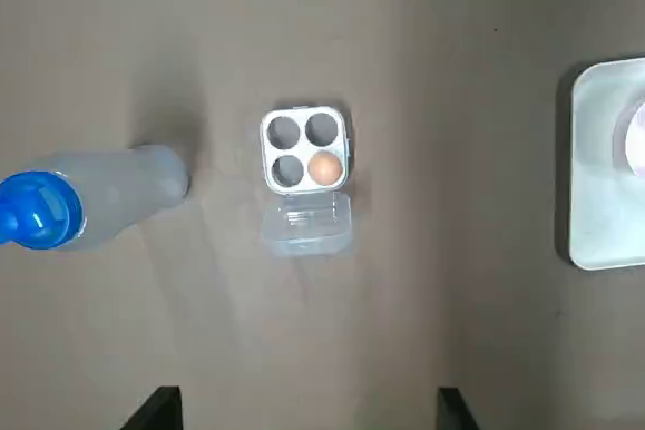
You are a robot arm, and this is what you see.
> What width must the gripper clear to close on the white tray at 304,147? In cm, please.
10.8
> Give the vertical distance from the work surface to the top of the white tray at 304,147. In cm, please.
3.3
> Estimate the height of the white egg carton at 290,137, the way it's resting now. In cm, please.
3.2
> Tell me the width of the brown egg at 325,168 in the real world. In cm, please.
4.0
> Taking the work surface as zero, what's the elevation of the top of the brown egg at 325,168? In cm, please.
4.9
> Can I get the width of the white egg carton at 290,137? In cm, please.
10.7
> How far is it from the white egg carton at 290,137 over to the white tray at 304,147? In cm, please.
2.6
